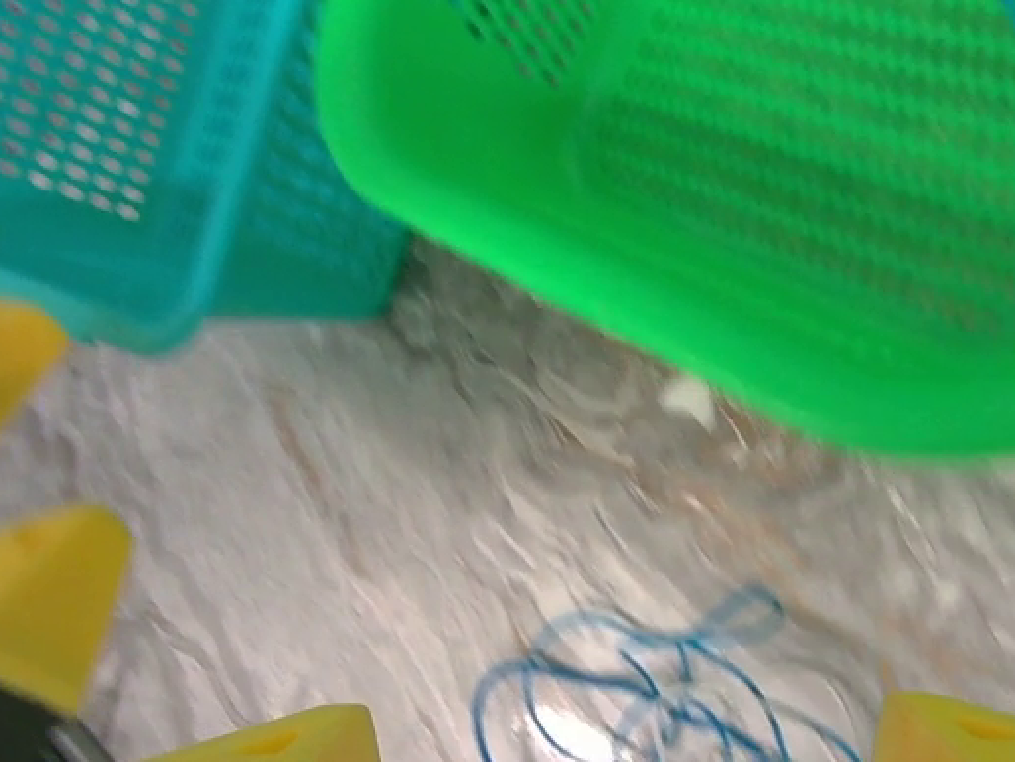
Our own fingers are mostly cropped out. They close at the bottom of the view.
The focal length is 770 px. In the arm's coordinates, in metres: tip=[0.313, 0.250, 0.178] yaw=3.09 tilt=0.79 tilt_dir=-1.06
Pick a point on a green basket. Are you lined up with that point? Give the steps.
Green basket: at (814, 184)
Going straight down, the gripper lands at: (875, 653)
Offset right in the image ~ -0.005 m
Offset up in the image ~ 0.151 m
Image right, in the arm's axes = (cos(yaw), sin(yaw)) = (cos(3.09), sin(3.09)) = (-0.999, 0.052)
Image up, in the arm's axes = (-sin(yaw), cos(yaw)) = (-0.052, -0.999)
Move = offset right * image right + offset up * image up = -0.005 * (-0.999, 0.052) + 0.151 * (-0.052, -0.999) = (-0.003, -0.151) m
New position = tip + move = (0.313, 0.250) + (-0.003, -0.151) = (0.310, 0.099) m
Distance to move = sqrt((-0.003)**2 + (-0.151)**2) = 0.151 m
Lined up (within 0.02 m)? 0.151 >= 0.02, so no
